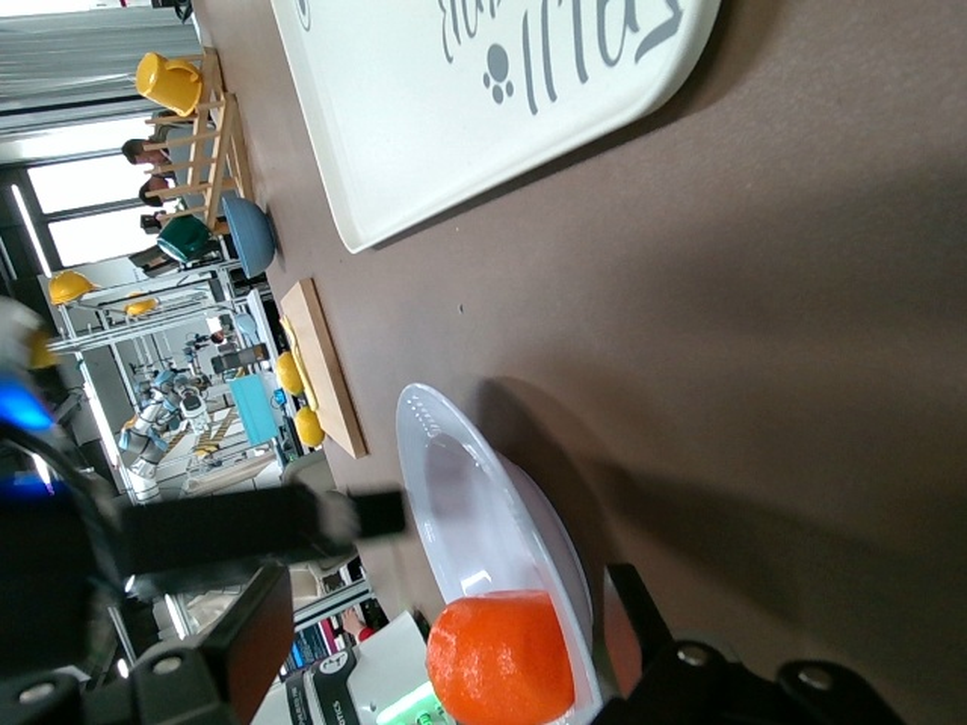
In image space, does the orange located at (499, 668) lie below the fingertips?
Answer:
Yes.
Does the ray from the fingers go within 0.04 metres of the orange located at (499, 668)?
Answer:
No.
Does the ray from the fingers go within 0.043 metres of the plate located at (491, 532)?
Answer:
No.
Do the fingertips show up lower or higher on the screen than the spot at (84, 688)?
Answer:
In the picture, the fingertips appear higher than the spot at (84, 688).
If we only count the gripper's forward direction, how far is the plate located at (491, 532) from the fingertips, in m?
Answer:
That'd be 0.187 metres.
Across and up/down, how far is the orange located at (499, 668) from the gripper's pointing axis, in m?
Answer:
You'd move 0.017 metres right and 0.075 metres down.
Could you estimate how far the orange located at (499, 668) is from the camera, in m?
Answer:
Looks like 0.242 metres.
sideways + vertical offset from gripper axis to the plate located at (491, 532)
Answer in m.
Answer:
Move the gripper 0.015 metres right and 0.065 metres down.
